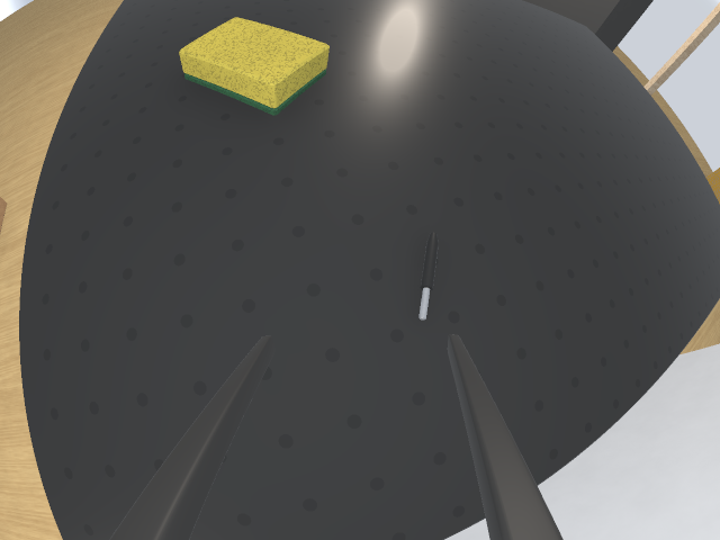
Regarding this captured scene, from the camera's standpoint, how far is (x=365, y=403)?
0.500 ft

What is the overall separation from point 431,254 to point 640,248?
236 millimetres

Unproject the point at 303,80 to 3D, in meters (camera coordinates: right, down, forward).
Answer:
(-0.044, -0.139, 0.210)

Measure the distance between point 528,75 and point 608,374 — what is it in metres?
0.331

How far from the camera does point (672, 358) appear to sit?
0.192 metres

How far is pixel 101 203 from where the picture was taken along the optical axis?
0.547 ft

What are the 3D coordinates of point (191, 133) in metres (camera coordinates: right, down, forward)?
(-0.121, -0.096, 0.195)

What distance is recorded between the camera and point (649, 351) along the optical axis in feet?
0.623

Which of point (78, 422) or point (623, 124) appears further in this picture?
point (623, 124)

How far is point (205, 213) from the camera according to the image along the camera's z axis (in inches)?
6.92

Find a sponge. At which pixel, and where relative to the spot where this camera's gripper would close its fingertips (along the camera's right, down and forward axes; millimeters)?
(255, 63), offset (-75, -171, 70)

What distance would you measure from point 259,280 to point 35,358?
6.41 inches

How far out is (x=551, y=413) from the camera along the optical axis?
0.531ft

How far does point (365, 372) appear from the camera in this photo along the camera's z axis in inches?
6.22

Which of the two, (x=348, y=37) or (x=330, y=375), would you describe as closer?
(x=330, y=375)

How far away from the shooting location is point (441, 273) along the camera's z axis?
18.4 centimetres

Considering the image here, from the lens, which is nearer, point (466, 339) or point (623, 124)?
point (466, 339)

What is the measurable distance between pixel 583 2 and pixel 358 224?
1427 mm
